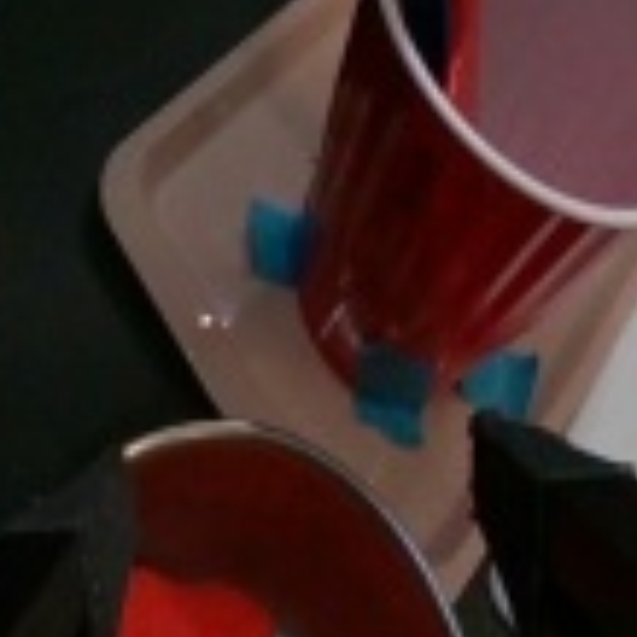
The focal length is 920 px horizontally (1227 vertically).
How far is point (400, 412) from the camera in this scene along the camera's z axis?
299 millimetres

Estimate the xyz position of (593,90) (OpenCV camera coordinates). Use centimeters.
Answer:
(8.1, -5.1, 27.5)

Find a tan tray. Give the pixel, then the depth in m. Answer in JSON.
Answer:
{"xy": [201, 160], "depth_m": 0.309}

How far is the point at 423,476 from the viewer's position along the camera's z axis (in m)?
0.296

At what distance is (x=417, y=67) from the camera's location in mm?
205

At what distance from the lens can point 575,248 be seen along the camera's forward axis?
219 mm

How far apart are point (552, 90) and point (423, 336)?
7.5cm

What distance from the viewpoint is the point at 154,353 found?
27.9 centimetres

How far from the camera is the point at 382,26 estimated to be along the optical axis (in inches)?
8.36

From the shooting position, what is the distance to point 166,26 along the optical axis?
328mm

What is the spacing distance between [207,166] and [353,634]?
0.131m

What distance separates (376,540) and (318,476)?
19mm

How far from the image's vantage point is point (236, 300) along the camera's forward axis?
0.966ft

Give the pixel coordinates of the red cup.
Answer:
(511,131)

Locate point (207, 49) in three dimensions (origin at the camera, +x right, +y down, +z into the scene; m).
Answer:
(-0.040, -0.073, 0.331)

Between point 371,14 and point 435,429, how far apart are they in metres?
0.121
